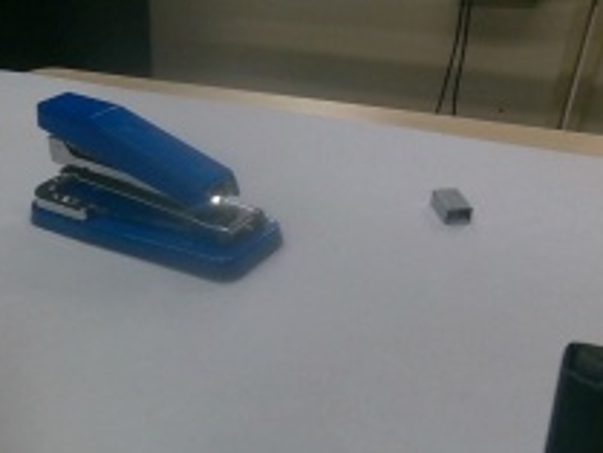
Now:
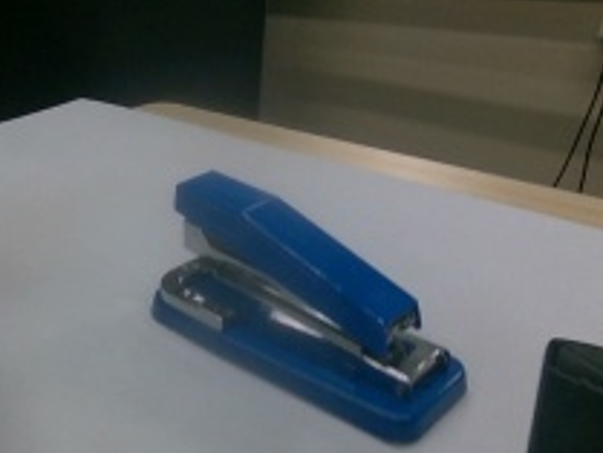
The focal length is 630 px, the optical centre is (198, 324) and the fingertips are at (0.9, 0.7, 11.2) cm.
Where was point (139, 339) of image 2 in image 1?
[20, 240]
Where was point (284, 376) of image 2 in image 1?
[136, 246]
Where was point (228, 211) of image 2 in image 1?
[79, 119]
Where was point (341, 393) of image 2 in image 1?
[177, 249]
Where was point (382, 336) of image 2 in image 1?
[204, 198]
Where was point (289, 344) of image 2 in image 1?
[138, 221]
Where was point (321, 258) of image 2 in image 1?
[155, 146]
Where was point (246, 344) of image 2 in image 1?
[104, 226]
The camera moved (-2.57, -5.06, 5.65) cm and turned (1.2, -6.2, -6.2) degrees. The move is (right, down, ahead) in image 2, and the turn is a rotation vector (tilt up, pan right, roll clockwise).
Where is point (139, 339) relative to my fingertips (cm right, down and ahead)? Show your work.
Same point in image 1: (20, 240)
Lens distortion: small
Without the rotation = (20, 240) rotated by (-1.2, 6.2, 6.2) degrees = (101, 241)
Disparity in y = 241 - 339 = -98 px
Pixels from centre = 241 - 324 = -83 px
Depth = (focal length * move down - pixels from centre * move ahead) / disparity = (630 * (-5.06) - (-83) * 5.65) / (-98) = (-3187.8 - (-468.95)) / (-98) = -2718.85 / (-98) = 27.7 cm
Right of the camera = (x - centre x) * depth / focal length = (139 - 198) * 27.7 / 630 = -2.6 cm
Down from the camera = (y - centre y) * depth / focal length = (339 - 324) * 27.7 / 630 = 0.7 cm
Offset = (right, down, depth) - fingertips = (-2.6, 0.7, 27.7) - (0.9, 0.7, 11.2) = (-3.5, 0.0, 16.5) cm
Between the fingers? no
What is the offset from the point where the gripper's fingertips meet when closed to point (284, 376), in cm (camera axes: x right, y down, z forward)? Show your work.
Same point in image 1: (136, 246)
Lens distortion: small
Without the rotation = (136, 246) rotated by (-1.2, 6.2, 6.2) degrees = (212, 257)
Disparity in y = 257 - 376 = -119 px
Pixels from centre = 257 - 324 = -67 px
Depth = (focal length * move down - pixels from centre * move ahead) / disparity = (630 * (-5.06) - (-67) * 5.65) / (-119) = (-3187.8 - (-378.55)) / (-119) = -2809.25 / (-119) = 23.6 cm
Right of the camera = (x - centre x) * depth / focal length = (284 - 198) * 23.6 / 630 = 3.2 cm
Down from the camera = (y - centre y) * depth / focal length = (376 - 324) * 23.6 / 630 = 1.9 cm
Offset = (right, down, depth) - fingertips = (3.2, 1.9, 23.6) - (0.9, 0.7, 11.2) = (2.3, 1.2, 12.4) cm
Between the fingers? no
